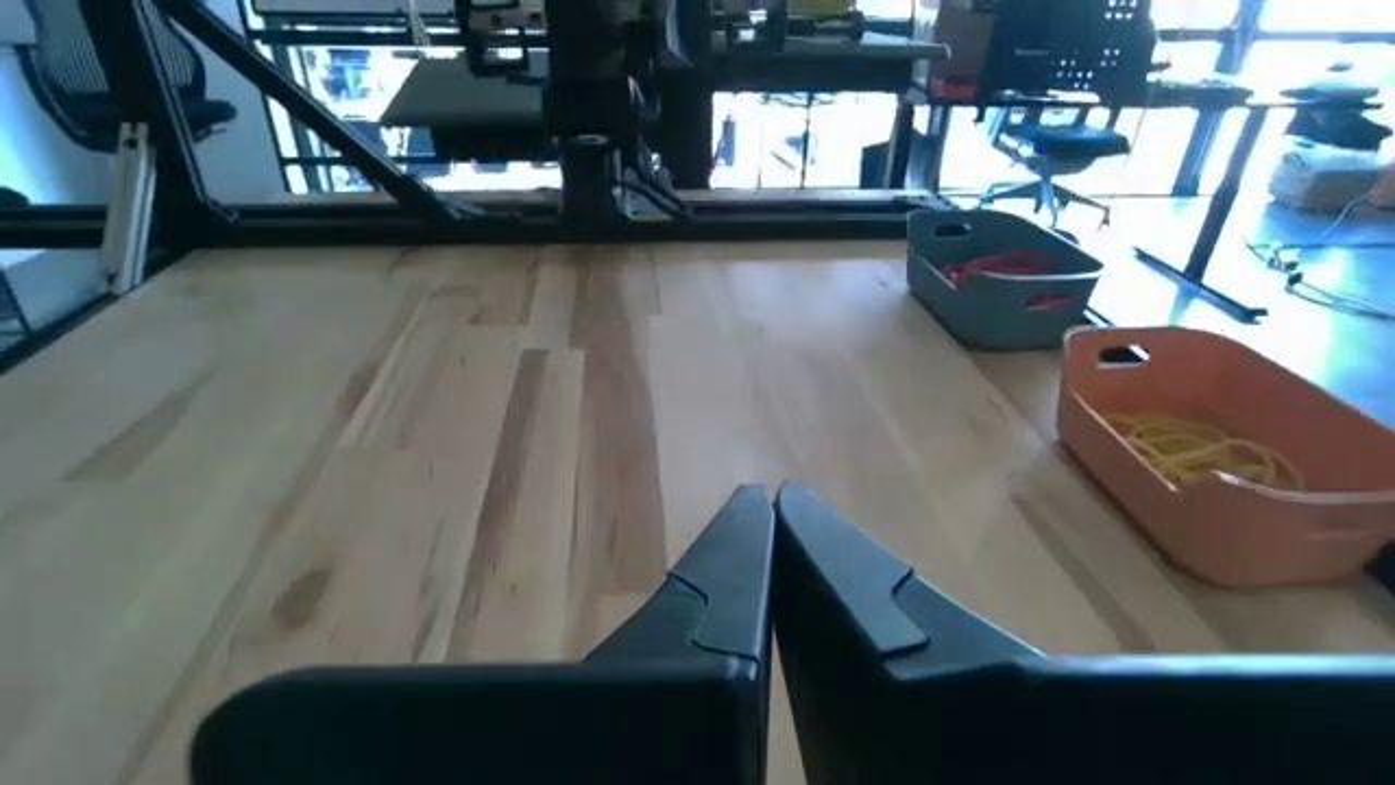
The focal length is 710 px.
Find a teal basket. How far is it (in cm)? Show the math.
Pixel: (1005, 312)
Endpoints: (906, 275), (1093, 285)
Span in the image = sqrt((1093 - 906)^2 + (285 - 275)^2) = 187 px
Real span ≈ 13.9 cm
Depth = focal length * real span / span in the image = 710 * 13.9 / 187 = 52.8 cm
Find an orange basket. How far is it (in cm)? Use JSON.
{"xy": [1252, 535], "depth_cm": 28.7}
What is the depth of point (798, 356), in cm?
48.9
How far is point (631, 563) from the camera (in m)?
0.31
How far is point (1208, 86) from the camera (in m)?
2.33
